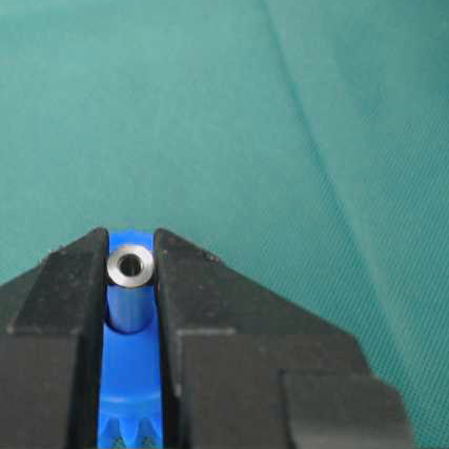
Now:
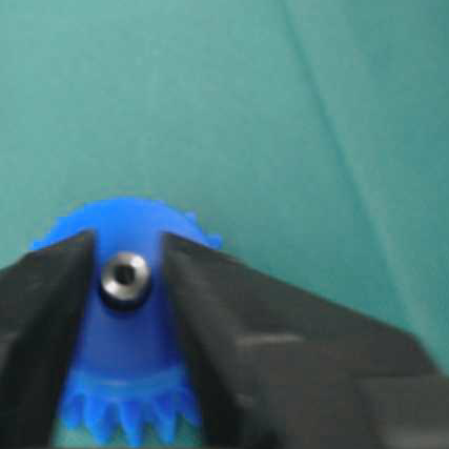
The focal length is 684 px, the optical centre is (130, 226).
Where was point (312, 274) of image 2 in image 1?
[306, 303]
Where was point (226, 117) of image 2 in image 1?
[226, 156]
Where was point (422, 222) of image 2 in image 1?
[407, 254]
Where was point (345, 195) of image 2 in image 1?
[336, 228]
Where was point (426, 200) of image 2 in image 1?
[411, 234]
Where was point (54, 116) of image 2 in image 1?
[65, 154]
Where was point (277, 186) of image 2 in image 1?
[273, 220]
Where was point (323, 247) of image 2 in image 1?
[316, 278]
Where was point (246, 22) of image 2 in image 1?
[244, 67]
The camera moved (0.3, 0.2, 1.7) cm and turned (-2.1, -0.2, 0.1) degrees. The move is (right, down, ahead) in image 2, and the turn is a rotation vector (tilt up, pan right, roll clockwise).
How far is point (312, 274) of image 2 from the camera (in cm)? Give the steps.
In image 1: (306, 303)
Lens distortion: small
Without the rotation = (306, 303) rotated by (2.1, 0.2, -0.1) degrees = (308, 277)
Disparity in x = 308 - 312 = -4 px, too small to triangulate
Estimated depth ≈ 21.2 cm
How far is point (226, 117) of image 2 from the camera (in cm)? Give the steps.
In image 1: (226, 156)
Lens distortion: small
Without the rotation = (226, 156) rotated by (2.1, 0.2, -0.1) degrees = (229, 130)
Disparity in y = 130 - 117 = 13 px
Pixels from centre = 130 - 226 = -96 px
Depth = (focal length * move down - pixels from centre * move ahead) / disparity = (684 * 0.2 - (-96) * 1.7) / 13 = (136.8 - (-163.2)) / 13 = 300 / 13 = 23.1 cm
